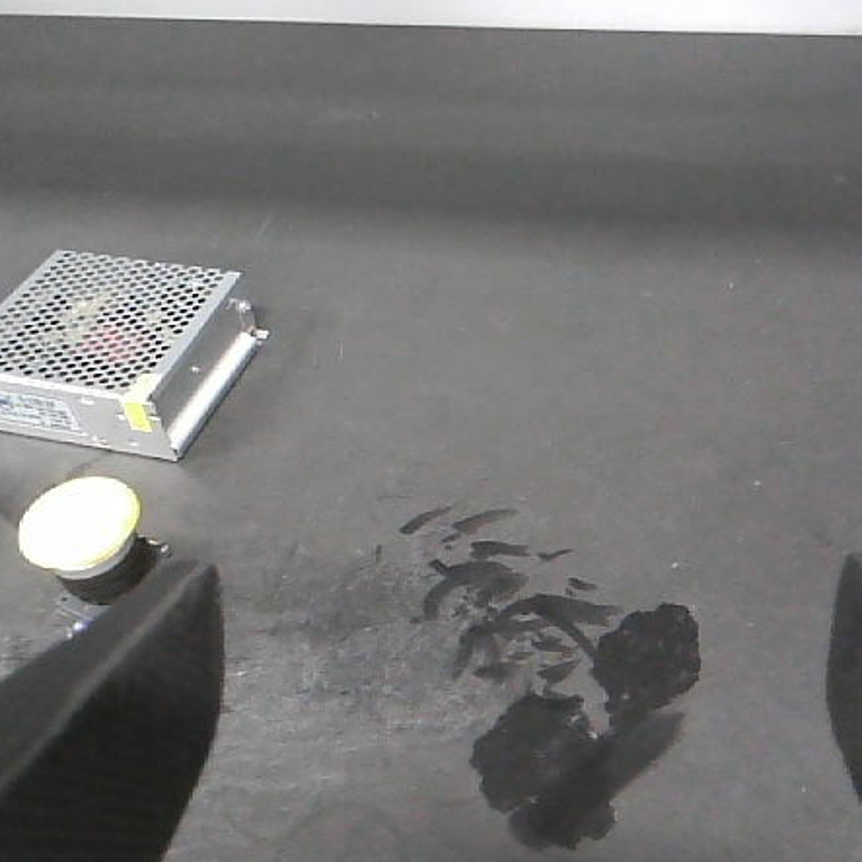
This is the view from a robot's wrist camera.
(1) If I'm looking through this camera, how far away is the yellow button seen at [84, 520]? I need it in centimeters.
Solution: 33.4 centimeters
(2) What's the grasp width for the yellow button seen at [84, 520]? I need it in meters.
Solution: 0.039 meters
